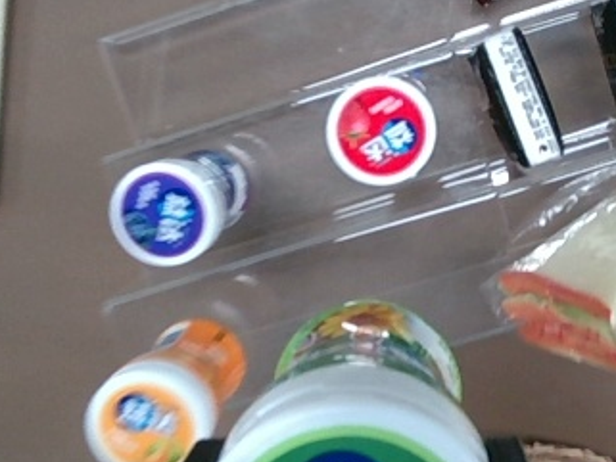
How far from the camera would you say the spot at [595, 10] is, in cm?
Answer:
39.2 cm
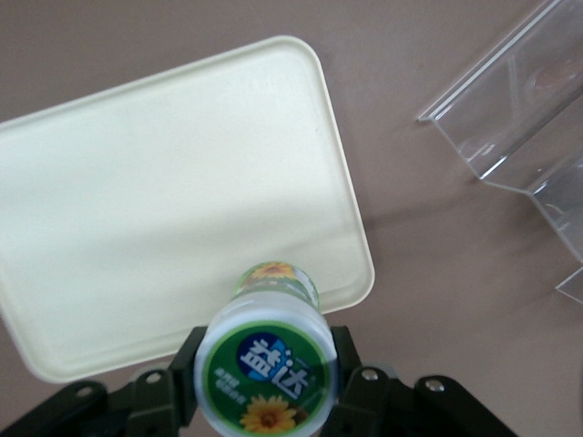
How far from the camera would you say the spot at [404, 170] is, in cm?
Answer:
34.5 cm
